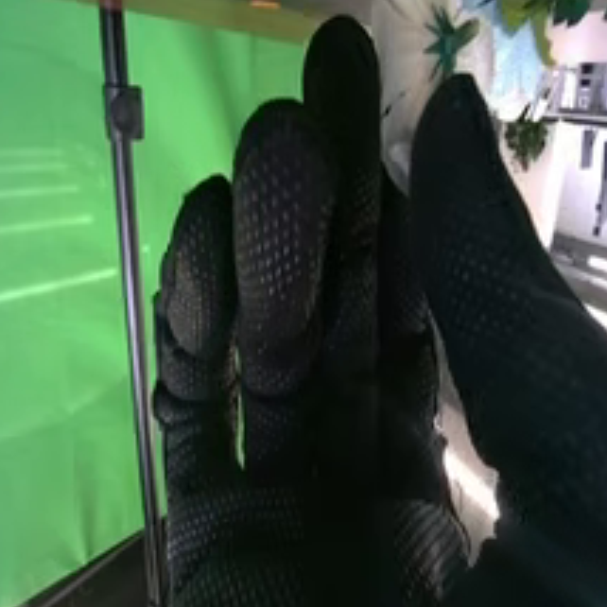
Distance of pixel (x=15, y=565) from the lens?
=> ~99.1 cm
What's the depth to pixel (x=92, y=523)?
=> ~111.8 cm
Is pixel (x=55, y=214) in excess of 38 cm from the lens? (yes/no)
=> Yes
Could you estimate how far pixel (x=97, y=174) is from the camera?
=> ~98.3 cm
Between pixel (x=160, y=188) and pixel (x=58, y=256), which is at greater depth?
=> Pixel (x=160, y=188)
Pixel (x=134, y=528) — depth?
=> ~122.7 cm
